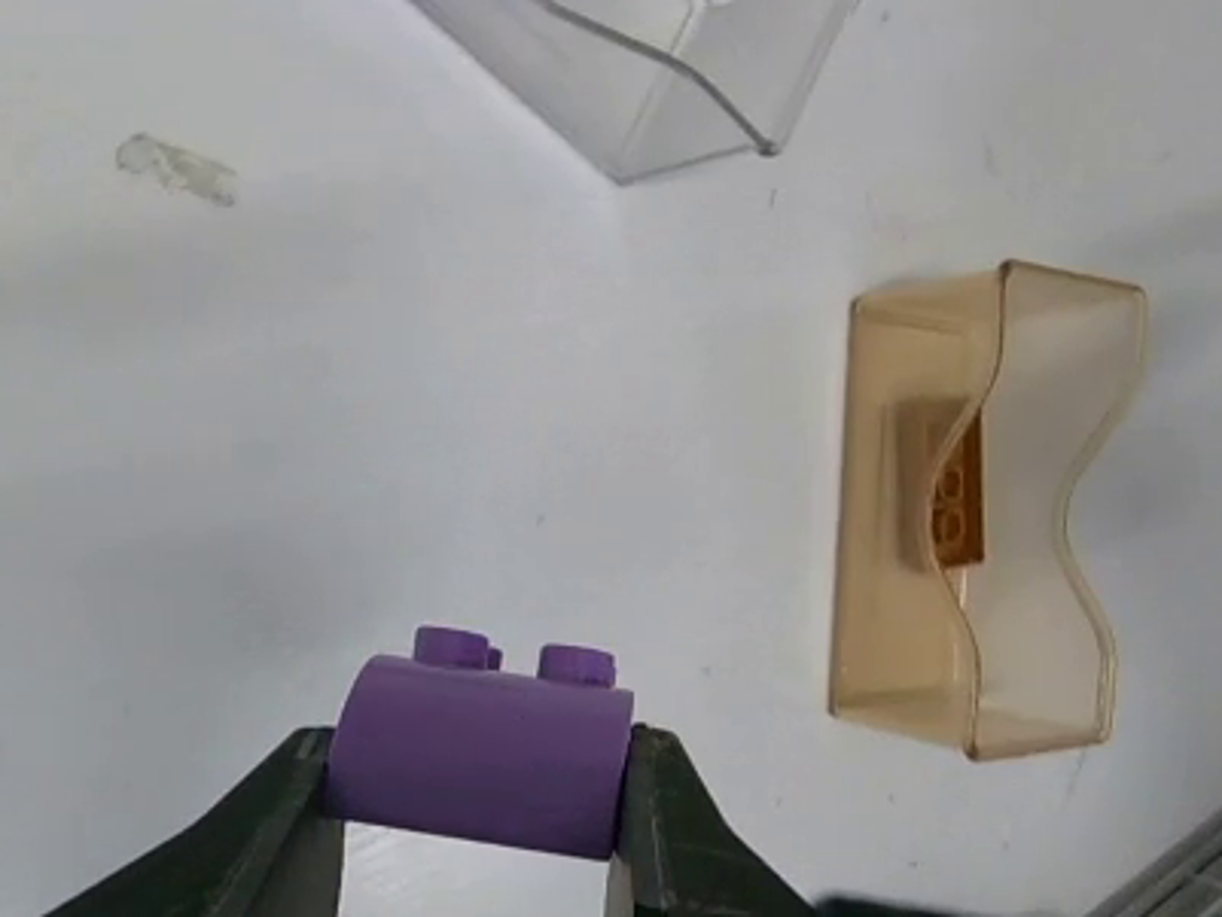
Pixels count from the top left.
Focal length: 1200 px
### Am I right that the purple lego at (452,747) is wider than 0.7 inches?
Yes.

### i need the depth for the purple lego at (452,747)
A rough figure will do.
Estimated at 5 inches.

